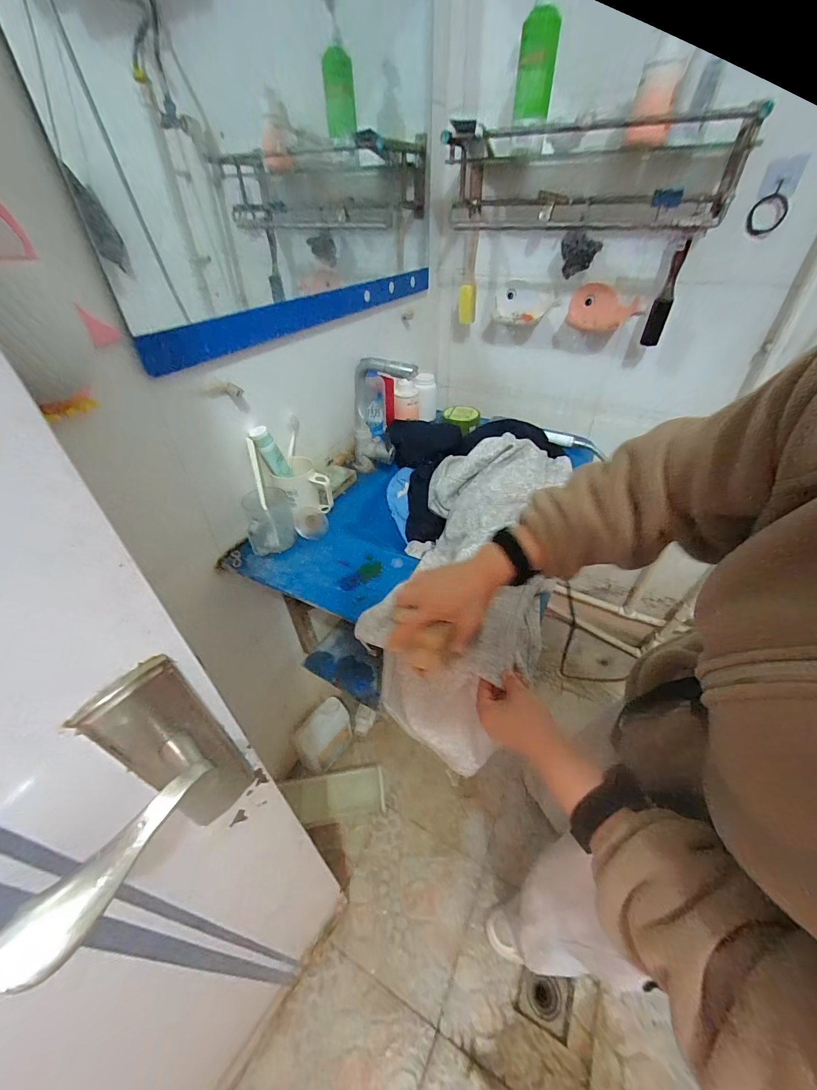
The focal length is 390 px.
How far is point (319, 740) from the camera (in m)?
1.09
